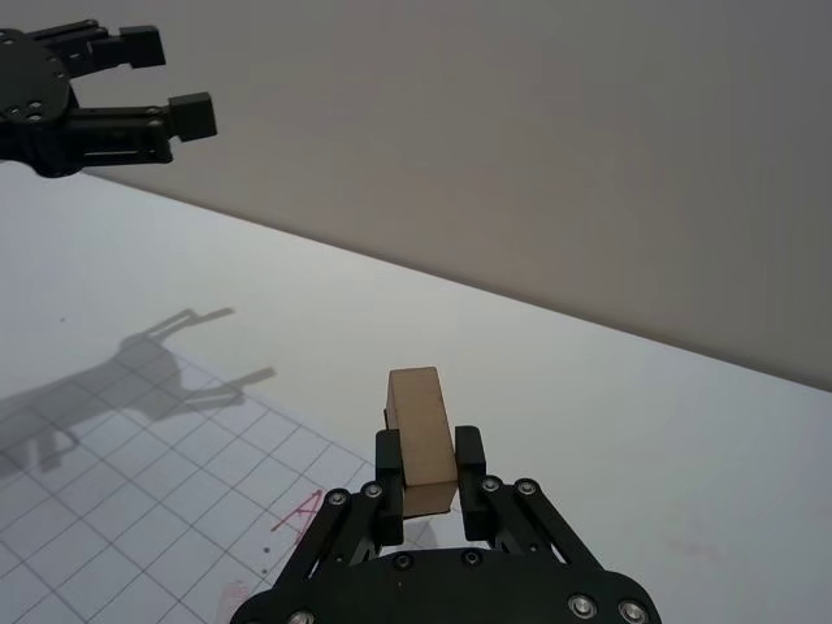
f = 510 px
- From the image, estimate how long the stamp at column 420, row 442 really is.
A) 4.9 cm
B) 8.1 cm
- A
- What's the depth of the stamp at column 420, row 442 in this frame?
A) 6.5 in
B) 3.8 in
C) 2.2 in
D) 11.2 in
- A
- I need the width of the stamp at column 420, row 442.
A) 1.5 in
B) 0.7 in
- B
